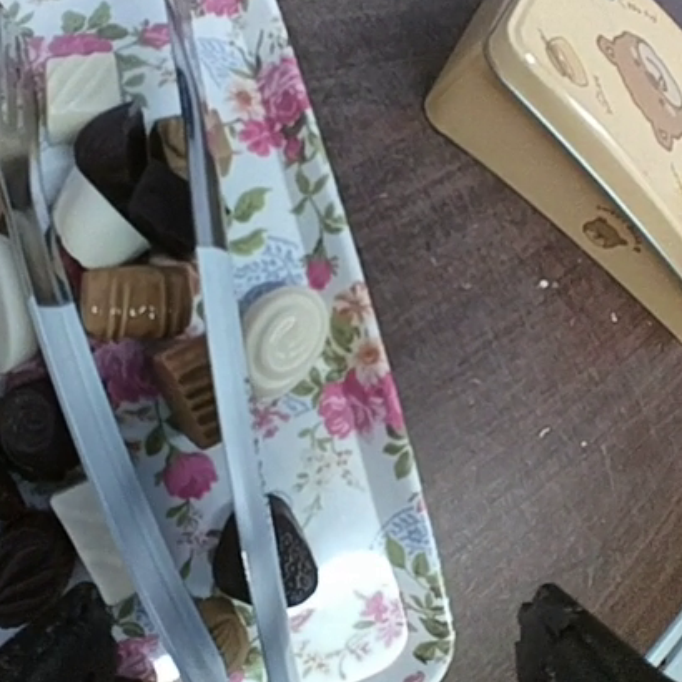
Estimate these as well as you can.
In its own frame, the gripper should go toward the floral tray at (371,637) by 1.9 cm right and 7.4 cm down.
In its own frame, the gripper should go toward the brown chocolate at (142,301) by 4.7 cm left and 3.4 cm up.
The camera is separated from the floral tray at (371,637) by 16.6 cm.
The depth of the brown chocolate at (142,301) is 14.5 cm.
